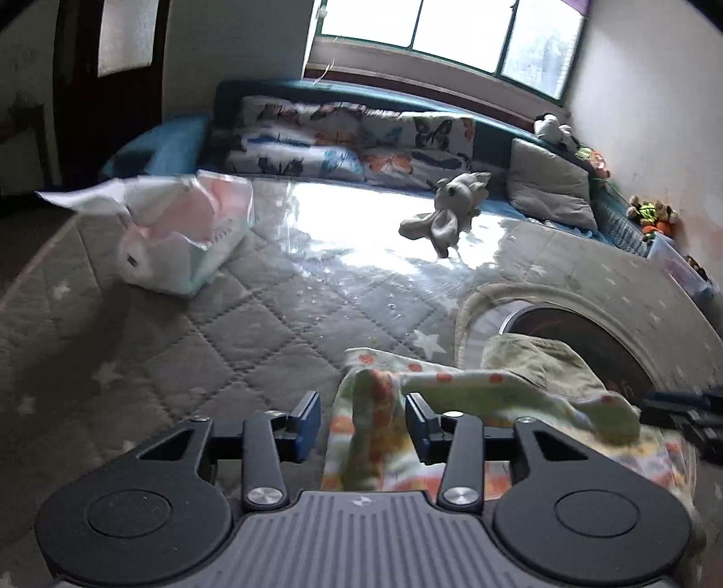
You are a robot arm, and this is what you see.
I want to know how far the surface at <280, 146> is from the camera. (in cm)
Seen from the camera, the surface at <280, 146> lies at a depth of 127 centimetres.
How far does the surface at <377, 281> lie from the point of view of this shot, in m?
Along the camera's viewing axis, the surface at <377, 281> is 0.31 metres out.
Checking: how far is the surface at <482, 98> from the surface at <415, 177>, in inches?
The Euclidean distance from the surface at <482, 98> to the surface at <415, 177> measures 52 inches.
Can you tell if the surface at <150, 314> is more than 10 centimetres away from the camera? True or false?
True.
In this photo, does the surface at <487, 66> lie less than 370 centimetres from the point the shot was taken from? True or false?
True.
